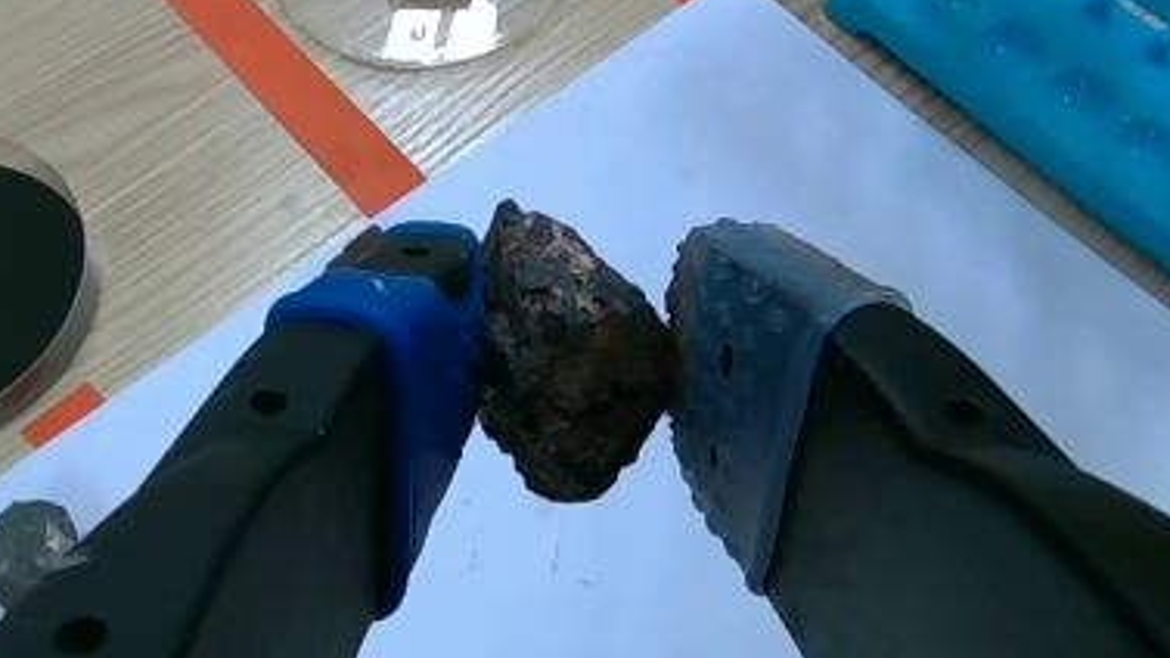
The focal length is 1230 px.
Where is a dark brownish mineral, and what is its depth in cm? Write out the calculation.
Position in the image: (578, 352)
Edges: (489, 351), (676, 355)
Size in pixels = √((676 - 489)² + (355 - 351)²) = 187 px
Actual size ≈ 2.3 cm
Distance from the camera = focal length × actual size / size in pixels = 1230 × 2.3 / 187 = 15.1 cm
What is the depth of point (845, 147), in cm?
32.9
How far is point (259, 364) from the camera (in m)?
0.11
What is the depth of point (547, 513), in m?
0.28
